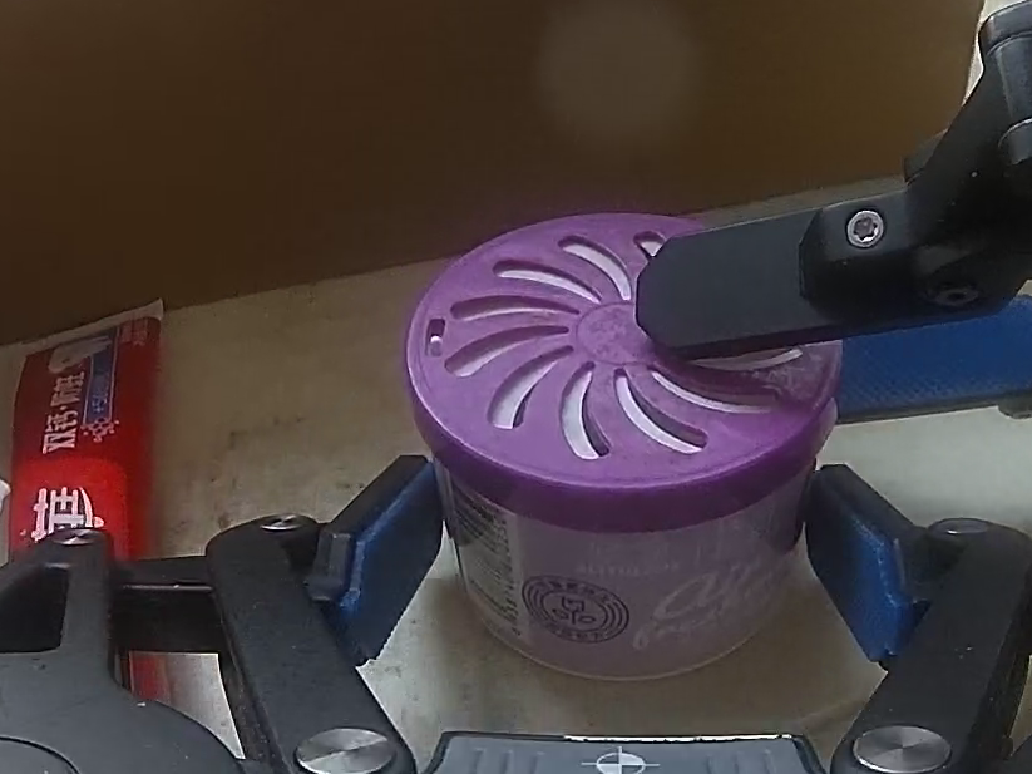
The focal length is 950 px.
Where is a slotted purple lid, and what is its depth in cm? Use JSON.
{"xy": [573, 364], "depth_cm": 12.8}
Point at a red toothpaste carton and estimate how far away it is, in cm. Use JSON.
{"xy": [84, 439], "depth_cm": 18.2}
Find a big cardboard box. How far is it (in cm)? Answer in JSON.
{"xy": [322, 63], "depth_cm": 23.0}
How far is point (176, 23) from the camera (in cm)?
20.8
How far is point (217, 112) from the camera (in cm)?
22.5
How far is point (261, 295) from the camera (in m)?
0.250
